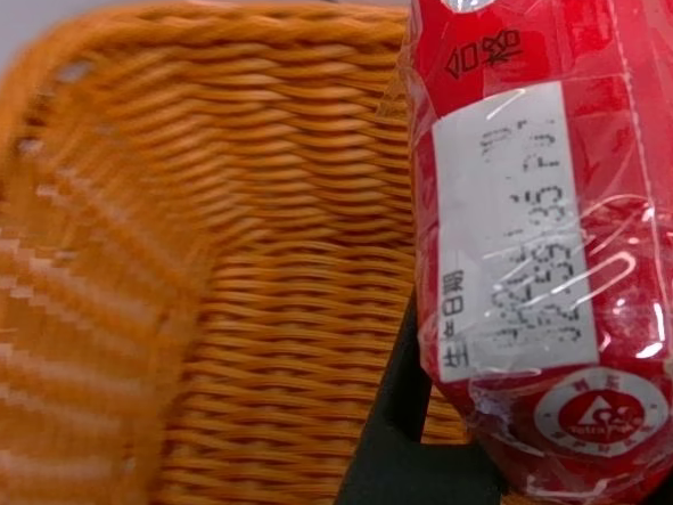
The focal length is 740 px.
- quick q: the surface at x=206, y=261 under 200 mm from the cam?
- No
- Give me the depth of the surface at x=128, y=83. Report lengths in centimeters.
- 24.0 cm
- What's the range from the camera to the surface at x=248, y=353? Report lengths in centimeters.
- 26.5 cm
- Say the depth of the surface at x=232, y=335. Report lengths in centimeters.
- 26.9 cm
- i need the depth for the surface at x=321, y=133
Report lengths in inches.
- 9.8 in
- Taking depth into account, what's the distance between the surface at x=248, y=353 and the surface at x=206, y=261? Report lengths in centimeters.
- 4.0 cm
